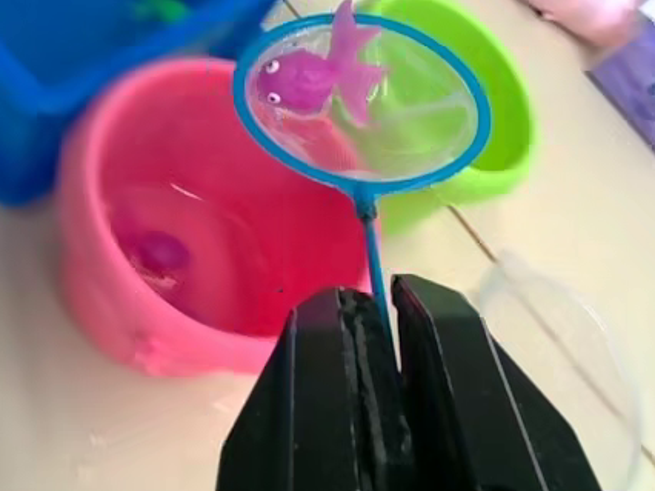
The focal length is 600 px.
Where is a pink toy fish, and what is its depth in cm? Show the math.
Location: (295, 82)
Endpoints: (311, 52), (365, 122)
Span in the image = √((365 − 311)² + (122 − 52)²) = 88 px
Physical span ≈ 2.7 cm
Depth = focal length × physical span / span in the image = 600 × 2.7 / 88 = 18.4 cm
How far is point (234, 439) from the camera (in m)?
0.063
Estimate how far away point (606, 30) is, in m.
0.581
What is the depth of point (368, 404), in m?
0.065
